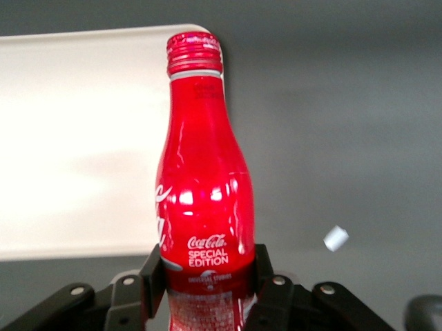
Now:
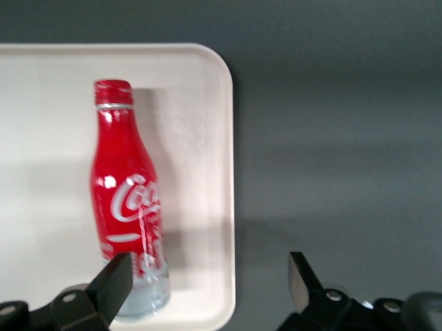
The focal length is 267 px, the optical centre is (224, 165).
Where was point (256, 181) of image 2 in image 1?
[245, 131]
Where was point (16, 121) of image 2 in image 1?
[64, 92]
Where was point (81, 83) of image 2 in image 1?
[109, 60]
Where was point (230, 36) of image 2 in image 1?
[219, 15]
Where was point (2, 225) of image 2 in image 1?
[60, 171]
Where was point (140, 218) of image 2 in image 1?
moved
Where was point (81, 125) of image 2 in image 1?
[111, 93]
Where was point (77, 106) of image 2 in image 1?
[107, 78]
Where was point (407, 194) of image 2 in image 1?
[371, 138]
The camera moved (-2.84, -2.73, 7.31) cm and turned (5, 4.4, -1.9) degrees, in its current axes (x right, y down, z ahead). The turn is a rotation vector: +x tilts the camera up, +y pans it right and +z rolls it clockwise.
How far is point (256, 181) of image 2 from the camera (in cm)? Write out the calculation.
Same point in image 1: (245, 131)
Lens distortion: small
Corrected for the turn = (245, 131) rotated by (-5, -4.4, 1.9) degrees = (225, 155)
Disparity in x = 225 − 256 = -31 px
Pixels from centre = 225 − 224 = 1 px
Depth = (focal length × move right − pixels from centre × move ahead) / disparity = (267 × (-2.84) − 1 × 7.31) / (-31) = (-758.28 − 7.31) / (-31) = -765.59 / (-31) = 24.7 cm
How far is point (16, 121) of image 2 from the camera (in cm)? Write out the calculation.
Same point in image 1: (64, 92)
Lens distortion: small
Corrected for the turn = (64, 92) rotated by (-5, -4.4, 1.9) degrees = (41, 108)
Disparity in x = 41 − 16 = 25 px
Pixels from centre = 41 − 224 = -183 px
Depth = (focal length × move right − pixels from centre × move ahead) / disparity = (267 × (-2.84) − (-183) × 7.31) / 25 = (-758.28 − (-1337.73)) / 25 = 579.45 / 25 = 23.2 cm
